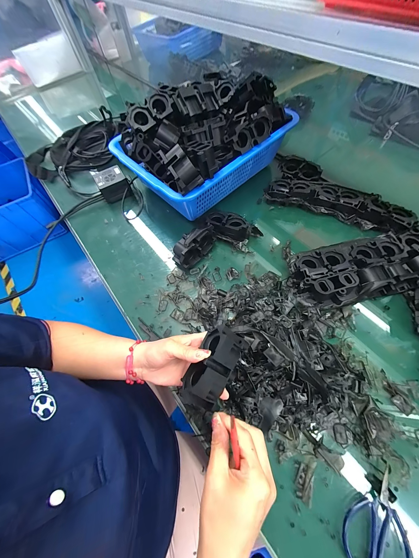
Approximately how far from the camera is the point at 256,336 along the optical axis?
353 millimetres

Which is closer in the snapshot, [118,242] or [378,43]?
[378,43]

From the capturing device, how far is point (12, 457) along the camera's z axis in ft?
0.601

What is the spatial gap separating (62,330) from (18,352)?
99mm

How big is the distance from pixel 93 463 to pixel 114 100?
97.16 inches

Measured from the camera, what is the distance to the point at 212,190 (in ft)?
1.546

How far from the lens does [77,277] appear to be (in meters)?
1.472

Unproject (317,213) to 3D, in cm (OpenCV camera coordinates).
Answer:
(26.5, -16.0, 51.2)

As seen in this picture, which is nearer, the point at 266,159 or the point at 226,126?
the point at 226,126

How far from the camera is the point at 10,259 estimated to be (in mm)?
1613

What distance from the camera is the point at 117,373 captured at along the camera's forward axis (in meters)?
0.316

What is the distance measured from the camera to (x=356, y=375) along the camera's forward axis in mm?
333

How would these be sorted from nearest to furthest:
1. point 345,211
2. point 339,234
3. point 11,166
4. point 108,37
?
point 345,211, point 339,234, point 108,37, point 11,166

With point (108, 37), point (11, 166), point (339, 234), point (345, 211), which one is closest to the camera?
point (345, 211)

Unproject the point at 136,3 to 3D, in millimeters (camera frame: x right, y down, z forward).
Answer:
(-188, -708, 538)

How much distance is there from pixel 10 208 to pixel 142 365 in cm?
177.1

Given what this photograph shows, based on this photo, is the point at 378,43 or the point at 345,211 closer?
the point at 378,43

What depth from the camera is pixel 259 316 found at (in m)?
0.374

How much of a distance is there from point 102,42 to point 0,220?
1273 mm

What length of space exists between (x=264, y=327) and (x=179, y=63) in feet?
3.519

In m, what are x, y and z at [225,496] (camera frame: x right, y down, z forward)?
(0.015, 0.198, 0.191)

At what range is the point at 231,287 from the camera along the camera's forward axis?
435 mm

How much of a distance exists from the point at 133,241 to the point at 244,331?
350 millimetres
